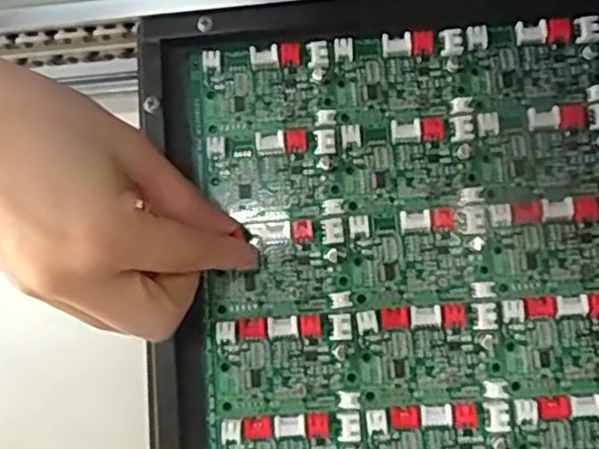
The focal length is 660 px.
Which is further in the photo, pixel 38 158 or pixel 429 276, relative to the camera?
pixel 429 276

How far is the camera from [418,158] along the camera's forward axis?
0.938ft

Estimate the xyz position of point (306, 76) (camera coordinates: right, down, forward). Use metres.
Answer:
(0.004, -0.067, 0.293)

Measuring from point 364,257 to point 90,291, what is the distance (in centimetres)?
11.4

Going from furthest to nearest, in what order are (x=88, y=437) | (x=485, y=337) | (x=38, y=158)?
(x=88, y=437)
(x=485, y=337)
(x=38, y=158)

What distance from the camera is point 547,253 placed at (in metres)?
0.277

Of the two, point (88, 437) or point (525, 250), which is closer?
point (525, 250)

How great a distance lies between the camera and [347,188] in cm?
28.6

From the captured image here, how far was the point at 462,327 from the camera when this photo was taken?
0.904 ft

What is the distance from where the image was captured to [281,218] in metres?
0.287

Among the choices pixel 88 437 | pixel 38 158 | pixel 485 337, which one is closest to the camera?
pixel 38 158

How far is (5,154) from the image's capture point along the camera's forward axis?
0.688ft

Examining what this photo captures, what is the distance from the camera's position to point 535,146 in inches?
11.08

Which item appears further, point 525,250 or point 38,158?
point 525,250

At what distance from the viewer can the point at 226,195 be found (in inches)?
11.43

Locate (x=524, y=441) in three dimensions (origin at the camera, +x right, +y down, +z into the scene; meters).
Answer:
(0.089, 0.085, 0.269)

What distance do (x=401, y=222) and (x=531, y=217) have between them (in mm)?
54

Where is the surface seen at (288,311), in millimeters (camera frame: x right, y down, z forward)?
(-4, 36, 282)

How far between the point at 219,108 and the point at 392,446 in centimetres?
16.0

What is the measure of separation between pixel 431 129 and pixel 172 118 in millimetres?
114

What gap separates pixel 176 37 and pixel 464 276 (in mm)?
163

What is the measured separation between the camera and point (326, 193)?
0.286 meters

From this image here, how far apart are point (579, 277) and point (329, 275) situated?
0.336ft
